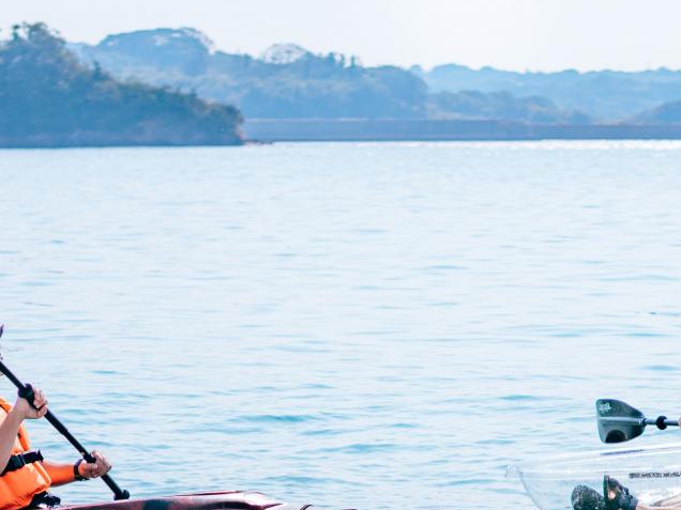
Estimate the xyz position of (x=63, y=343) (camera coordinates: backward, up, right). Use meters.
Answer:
(-24.86, -1.09, -3.39)

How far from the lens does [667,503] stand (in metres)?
11.7

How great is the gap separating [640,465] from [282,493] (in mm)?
3494

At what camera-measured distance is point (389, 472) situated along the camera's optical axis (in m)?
15.4

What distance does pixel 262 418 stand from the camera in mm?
18341

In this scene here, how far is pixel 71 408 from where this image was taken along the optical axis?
19146 millimetres

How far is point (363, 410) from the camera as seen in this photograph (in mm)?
18870

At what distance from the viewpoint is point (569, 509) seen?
39.2ft

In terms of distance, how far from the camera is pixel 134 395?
20105mm

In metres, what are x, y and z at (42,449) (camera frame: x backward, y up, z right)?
(-16.85, -1.62, -2.47)

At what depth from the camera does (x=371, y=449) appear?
16516mm

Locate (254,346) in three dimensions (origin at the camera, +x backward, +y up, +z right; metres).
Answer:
(-24.31, -1.12, -1.04)

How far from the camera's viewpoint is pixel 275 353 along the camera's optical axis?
23.7 m
